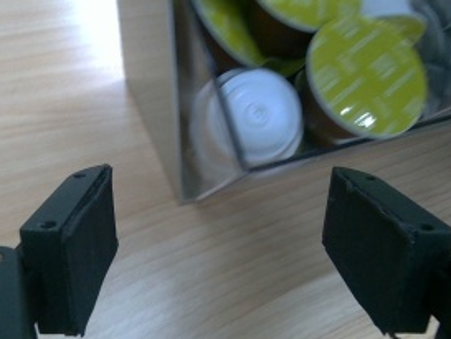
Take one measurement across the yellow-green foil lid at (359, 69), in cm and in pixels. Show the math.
Actual size ≈ 5.1 cm
Endpoints: (321, 31), (413, 123)
Apparent size = √((413 - 321)² + (123 - 31)²) = 130 px
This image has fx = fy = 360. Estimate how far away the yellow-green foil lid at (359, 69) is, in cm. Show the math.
Distance from the camera = focal length × actual size / apparent size = 360 × 5.1 / 130 = 14.1 cm
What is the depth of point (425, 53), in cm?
20.1
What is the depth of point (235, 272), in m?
0.187
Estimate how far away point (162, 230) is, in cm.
19.8
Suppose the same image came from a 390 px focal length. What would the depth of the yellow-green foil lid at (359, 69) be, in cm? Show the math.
Distance from the camera = focal length × actual size / apparent size = 390 × 5.1 / 130 = 15.3 cm
